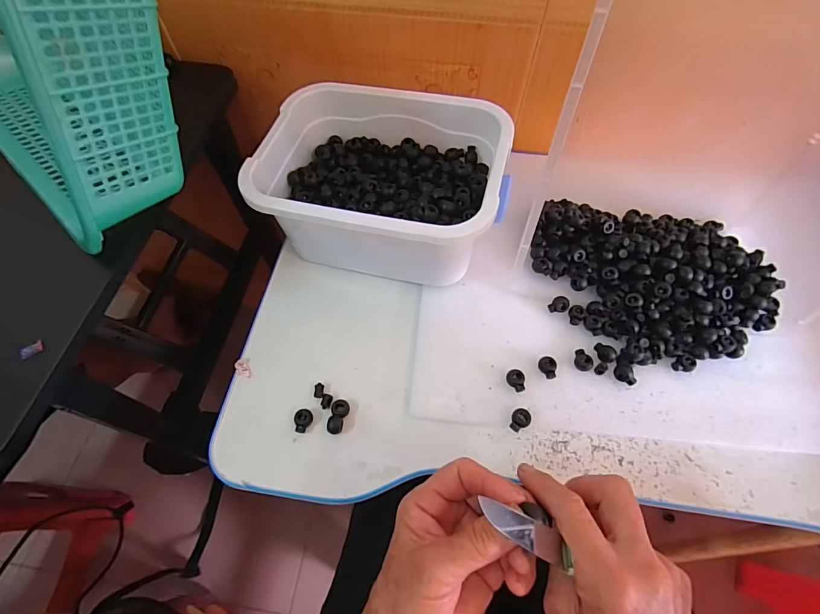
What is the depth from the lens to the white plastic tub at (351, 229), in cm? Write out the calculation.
Edge pixels: (237, 185), (501, 185)
Actual size parallel to the image plane ≈ 29.5 cm
Size in pixels = 501 − 237 = 264 px
Focal length ≈ 410 px
Distance from the camera = focal length × actual size / size in pixels = 410 × 29.5 / 264 = 45.8 cm
